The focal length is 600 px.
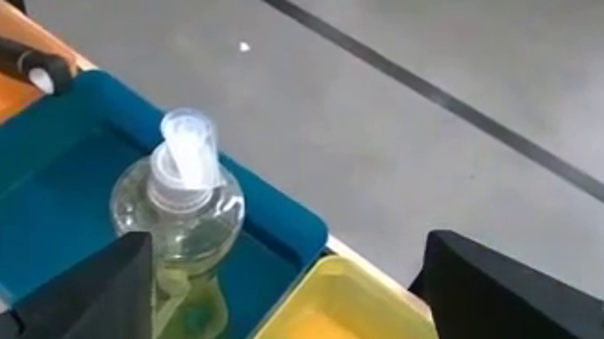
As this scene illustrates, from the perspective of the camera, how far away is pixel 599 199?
1849mm

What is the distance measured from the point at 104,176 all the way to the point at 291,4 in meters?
1.796

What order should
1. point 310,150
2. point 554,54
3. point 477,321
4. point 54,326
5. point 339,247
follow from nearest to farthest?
1. point 54,326
2. point 477,321
3. point 339,247
4. point 310,150
5. point 554,54

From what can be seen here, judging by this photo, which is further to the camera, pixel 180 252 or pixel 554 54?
pixel 554 54

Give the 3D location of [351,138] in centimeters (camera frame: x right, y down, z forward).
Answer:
(14.2, -9.6, 182.1)

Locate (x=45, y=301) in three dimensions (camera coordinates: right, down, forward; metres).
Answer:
(-0.033, 0.017, 0.073)

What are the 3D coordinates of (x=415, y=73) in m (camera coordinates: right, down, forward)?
(0.381, -0.330, 2.078)

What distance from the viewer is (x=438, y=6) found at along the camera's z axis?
7.736ft

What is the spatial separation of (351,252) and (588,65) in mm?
2080

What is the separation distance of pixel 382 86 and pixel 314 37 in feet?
0.990

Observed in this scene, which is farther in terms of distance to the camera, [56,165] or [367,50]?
[367,50]

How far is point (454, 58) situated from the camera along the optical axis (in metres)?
2.171

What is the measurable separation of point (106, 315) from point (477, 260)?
0.055 meters

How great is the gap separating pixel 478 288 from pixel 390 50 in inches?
82.69

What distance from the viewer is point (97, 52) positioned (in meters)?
1.840

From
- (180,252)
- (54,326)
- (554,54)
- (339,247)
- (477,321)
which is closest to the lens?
(54,326)

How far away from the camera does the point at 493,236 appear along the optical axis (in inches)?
66.42

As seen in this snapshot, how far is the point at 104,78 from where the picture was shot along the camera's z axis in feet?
1.630

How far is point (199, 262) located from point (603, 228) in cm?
174.9

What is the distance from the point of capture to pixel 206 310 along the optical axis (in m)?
0.334

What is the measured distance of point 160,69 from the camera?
1.848m

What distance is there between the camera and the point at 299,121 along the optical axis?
5.984ft
